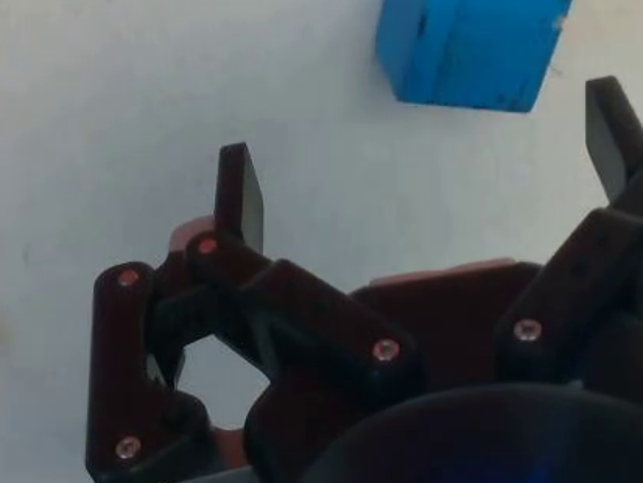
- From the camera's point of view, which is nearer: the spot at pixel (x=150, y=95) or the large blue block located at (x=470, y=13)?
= large blue block located at (x=470, y=13)
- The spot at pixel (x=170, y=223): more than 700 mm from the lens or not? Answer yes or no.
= no
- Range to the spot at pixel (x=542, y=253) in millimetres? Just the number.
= 431
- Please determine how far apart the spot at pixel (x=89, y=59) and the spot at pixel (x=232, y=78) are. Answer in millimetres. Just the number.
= 54
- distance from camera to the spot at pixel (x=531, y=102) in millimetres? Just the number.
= 324
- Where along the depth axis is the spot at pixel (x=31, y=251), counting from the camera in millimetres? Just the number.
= 400
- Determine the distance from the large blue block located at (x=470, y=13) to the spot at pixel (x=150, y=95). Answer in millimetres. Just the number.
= 129
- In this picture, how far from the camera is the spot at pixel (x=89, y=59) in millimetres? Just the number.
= 352
